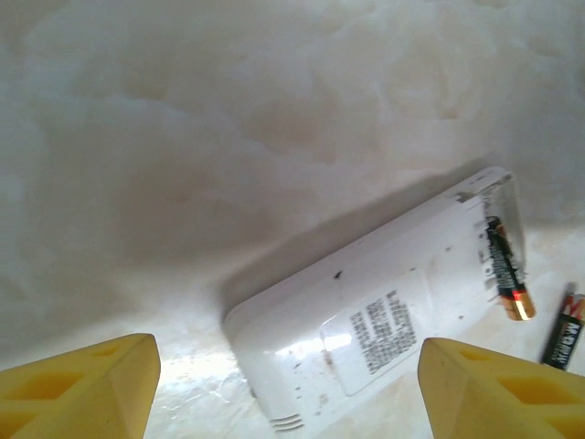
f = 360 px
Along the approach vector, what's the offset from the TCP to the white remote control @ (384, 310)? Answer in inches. 1.0
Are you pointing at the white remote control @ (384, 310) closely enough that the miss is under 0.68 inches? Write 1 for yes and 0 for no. 0
